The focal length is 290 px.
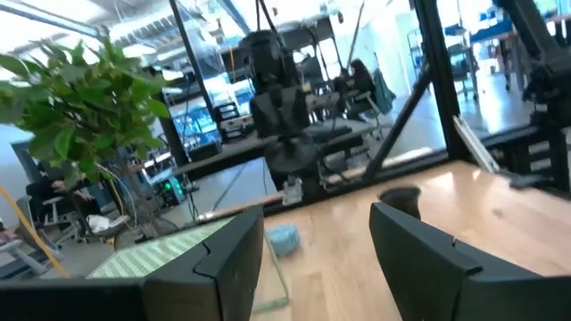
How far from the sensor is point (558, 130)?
0.65 m

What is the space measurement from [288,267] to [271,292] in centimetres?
6.0

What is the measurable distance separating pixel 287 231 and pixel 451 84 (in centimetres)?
48.6

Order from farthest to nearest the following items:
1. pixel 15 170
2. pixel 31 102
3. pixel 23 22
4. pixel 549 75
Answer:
pixel 15 170 → pixel 23 22 → pixel 549 75 → pixel 31 102

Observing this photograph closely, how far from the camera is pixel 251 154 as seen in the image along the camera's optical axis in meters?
1.04

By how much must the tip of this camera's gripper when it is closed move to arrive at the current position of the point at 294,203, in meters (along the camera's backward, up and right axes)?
(-0.614, -0.081, 0.007)

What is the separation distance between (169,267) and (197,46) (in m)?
1.10

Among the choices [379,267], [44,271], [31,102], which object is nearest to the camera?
[31,102]

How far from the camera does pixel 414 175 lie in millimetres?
687

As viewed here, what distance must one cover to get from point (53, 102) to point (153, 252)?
21.8 cm

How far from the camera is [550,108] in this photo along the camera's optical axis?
65.7 cm

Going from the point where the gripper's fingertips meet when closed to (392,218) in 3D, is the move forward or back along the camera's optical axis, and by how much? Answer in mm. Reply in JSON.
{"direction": "back", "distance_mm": 22}

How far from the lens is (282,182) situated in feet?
3.51

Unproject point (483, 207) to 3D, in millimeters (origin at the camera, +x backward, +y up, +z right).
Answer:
(-471, -72, 321)

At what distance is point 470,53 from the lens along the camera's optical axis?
12.754ft

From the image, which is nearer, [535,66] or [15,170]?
[535,66]

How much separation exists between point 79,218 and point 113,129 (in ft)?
13.93

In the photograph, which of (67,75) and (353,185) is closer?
(67,75)

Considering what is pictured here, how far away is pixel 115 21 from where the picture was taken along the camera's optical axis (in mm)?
3649

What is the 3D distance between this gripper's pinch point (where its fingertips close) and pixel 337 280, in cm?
34.3

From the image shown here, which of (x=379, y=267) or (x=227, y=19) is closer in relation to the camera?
(x=379, y=267)

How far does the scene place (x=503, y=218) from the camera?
0.43 m

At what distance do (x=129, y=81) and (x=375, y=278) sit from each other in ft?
1.40

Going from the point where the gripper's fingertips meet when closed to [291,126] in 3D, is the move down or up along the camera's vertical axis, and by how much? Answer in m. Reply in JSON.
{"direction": "up", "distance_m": 0.071}

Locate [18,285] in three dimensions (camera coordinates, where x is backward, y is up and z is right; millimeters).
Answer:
(-35, -15, -33)

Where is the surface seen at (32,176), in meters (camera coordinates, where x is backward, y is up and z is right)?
(-3.859, -0.168, -3.453)

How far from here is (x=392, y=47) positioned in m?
4.11
